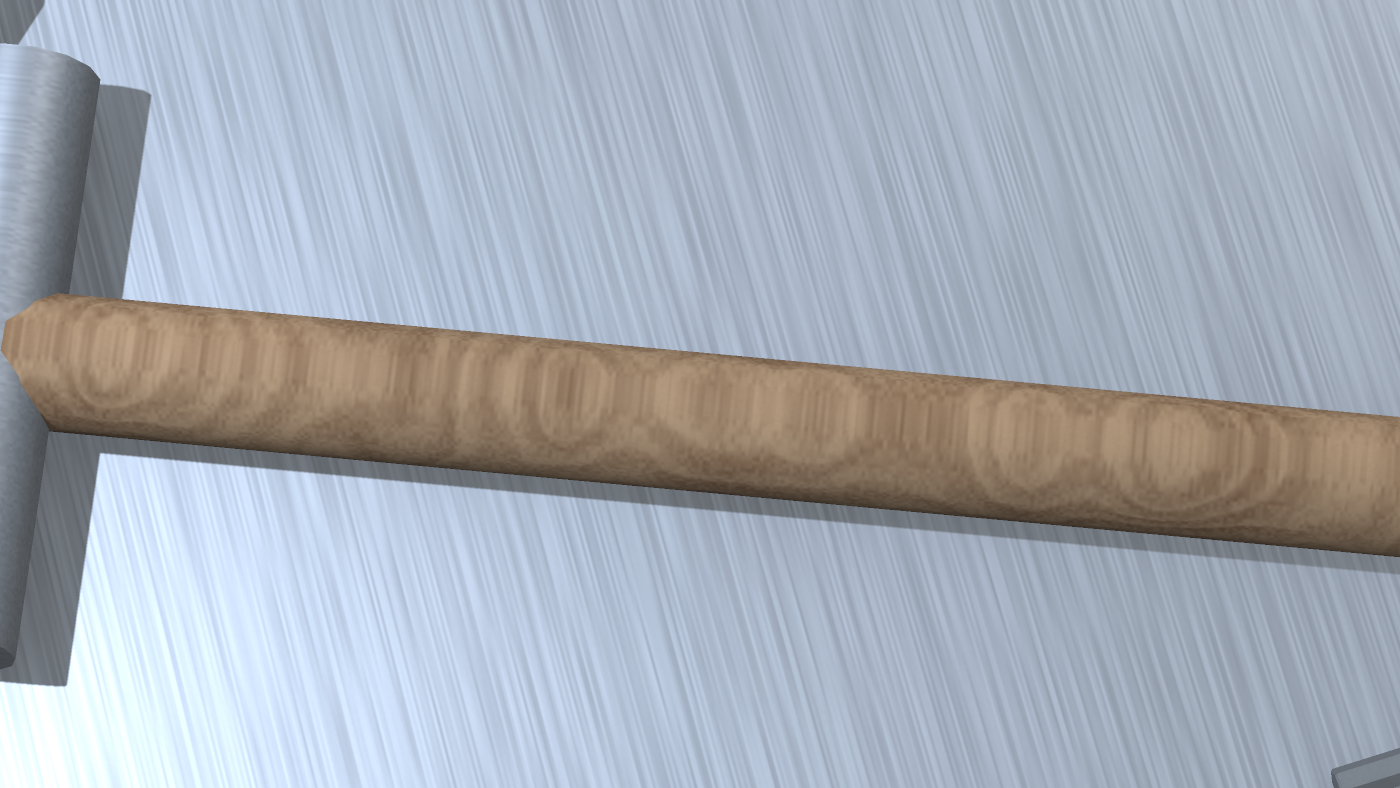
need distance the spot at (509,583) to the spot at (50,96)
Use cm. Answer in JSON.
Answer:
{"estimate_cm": 12.0}
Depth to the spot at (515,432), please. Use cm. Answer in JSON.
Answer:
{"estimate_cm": 91.1}
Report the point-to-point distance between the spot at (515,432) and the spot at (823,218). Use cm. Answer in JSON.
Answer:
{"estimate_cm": 7.7}
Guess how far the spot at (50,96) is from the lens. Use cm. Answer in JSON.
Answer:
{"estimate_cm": 92.9}
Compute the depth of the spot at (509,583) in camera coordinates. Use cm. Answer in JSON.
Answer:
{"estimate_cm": 92.6}
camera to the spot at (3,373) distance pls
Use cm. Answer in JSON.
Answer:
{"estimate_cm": 91.2}
